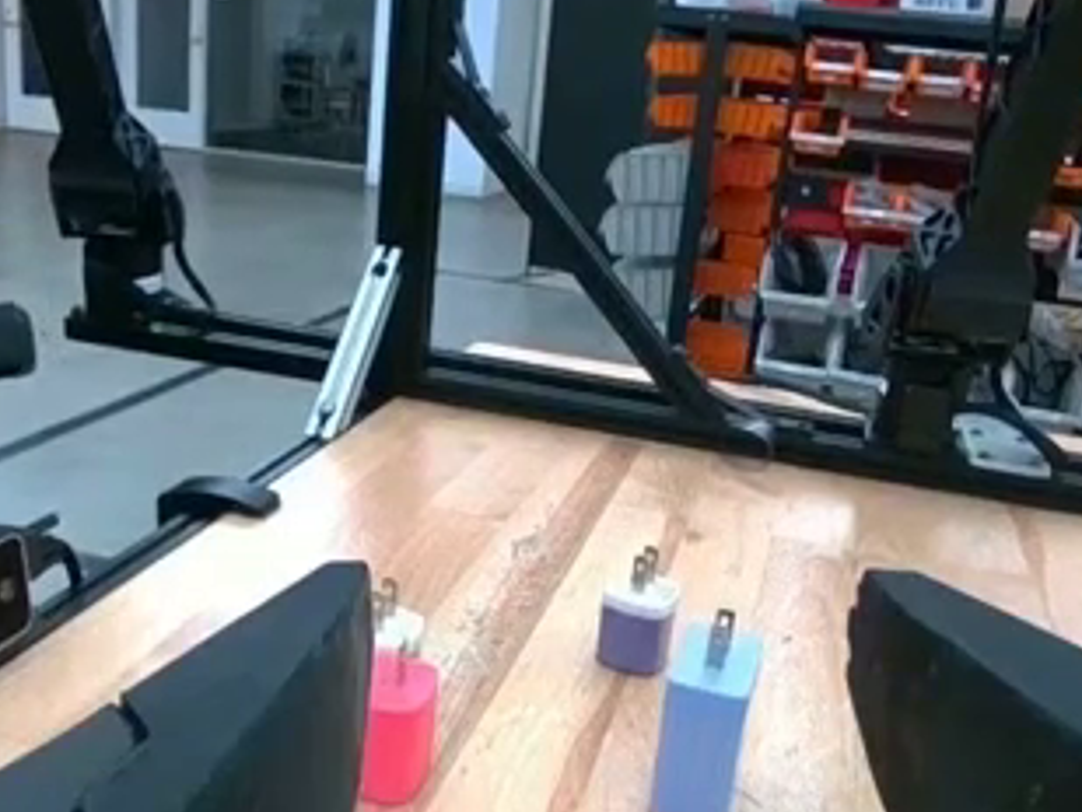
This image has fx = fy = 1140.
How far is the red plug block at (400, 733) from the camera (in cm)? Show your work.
True span ≈ 5.0 cm
Endpoints: (394, 801), (408, 651)
Span in the image = √((408 − 394)² + (801 − 651)²) = 151 px
Depth = focal length × true span / span in the image = 1140 × 5.0 / 151 = 37.7 cm
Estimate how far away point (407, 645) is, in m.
0.440
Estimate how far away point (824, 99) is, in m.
2.337
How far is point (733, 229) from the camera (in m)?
2.422
